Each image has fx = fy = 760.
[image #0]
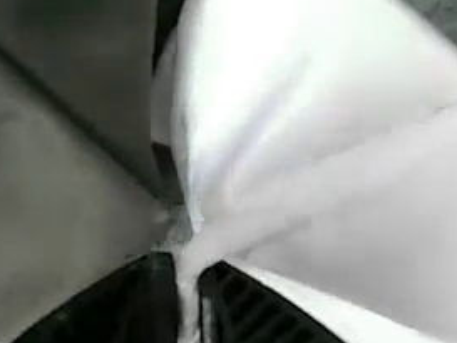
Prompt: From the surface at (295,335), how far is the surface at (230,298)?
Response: About 0.016 m.

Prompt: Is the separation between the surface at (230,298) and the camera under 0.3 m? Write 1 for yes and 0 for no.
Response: 1

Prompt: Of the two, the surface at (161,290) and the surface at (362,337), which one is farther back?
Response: The surface at (362,337) is deeper.

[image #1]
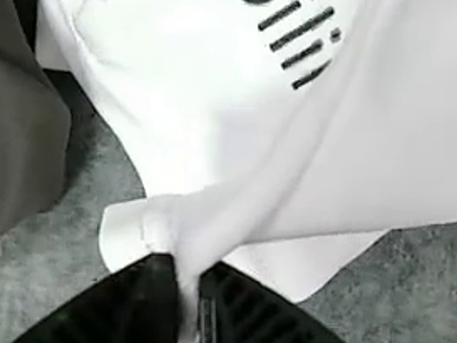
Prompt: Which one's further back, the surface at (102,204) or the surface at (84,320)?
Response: That's the surface at (102,204).

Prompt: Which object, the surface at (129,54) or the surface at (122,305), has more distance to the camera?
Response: Probably the surface at (129,54).

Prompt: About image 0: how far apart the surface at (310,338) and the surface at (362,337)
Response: Approximately 0.068 m.

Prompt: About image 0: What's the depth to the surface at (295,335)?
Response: Estimated at 0.111 m.

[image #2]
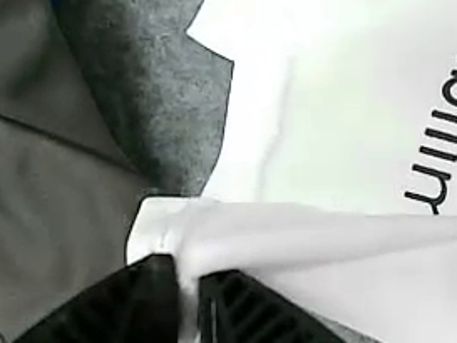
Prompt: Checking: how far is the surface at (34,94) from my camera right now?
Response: Estimated at 0.220 m.

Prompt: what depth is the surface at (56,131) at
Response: 0.221 m.

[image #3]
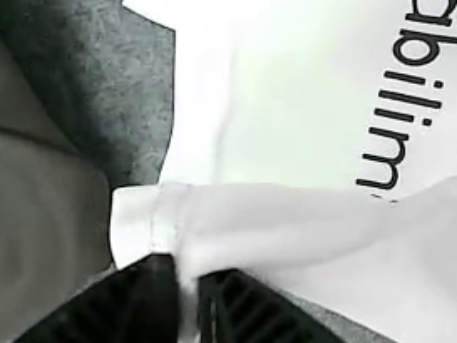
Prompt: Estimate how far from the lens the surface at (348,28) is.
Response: Approximately 0.232 m.

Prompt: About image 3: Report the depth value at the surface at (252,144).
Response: The surface at (252,144) sits about 0.239 m away.

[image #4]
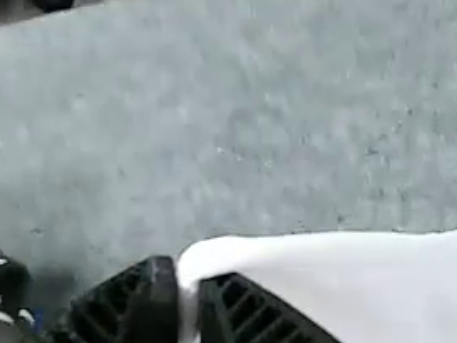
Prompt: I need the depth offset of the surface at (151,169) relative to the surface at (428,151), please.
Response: by 0.047 m

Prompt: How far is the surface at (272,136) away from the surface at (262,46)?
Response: 0.054 m

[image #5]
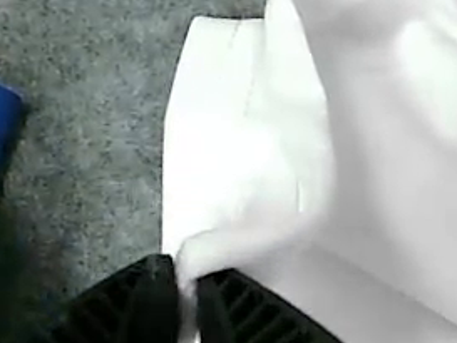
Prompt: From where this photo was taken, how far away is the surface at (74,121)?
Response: The depth is 0.219 m.

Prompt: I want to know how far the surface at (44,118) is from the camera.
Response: The camera is 0.221 m from the surface at (44,118).

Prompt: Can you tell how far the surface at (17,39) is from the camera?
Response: That's 0.223 m.

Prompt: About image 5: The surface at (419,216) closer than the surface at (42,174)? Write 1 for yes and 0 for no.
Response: 1

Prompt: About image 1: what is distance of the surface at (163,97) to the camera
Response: It's roughly 0.197 m from the lens.

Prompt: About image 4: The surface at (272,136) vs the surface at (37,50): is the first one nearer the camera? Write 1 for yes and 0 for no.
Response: 1

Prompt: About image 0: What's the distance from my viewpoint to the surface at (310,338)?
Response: Approximately 0.110 m.

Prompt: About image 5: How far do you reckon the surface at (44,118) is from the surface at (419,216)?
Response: Best guess: 0.112 m.

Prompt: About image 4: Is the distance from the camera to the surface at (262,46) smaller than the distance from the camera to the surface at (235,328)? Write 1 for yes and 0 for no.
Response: 0

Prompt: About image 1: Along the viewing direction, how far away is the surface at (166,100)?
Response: It's about 0.197 m away.

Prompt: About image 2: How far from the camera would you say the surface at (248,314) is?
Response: Somewhere near 0.120 m.

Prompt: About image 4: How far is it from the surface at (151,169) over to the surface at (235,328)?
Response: About 0.206 m, straight-line.

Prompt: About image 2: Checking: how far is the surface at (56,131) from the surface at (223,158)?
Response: Looks like 0.061 m.

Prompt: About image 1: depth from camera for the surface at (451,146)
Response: Around 0.188 m.

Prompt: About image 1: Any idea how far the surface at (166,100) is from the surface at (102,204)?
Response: I get 0.054 m.

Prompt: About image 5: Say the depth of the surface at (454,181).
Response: Roughly 0.169 m from the viewpoint.

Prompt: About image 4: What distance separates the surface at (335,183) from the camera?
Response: Its depth is about 0.277 m.

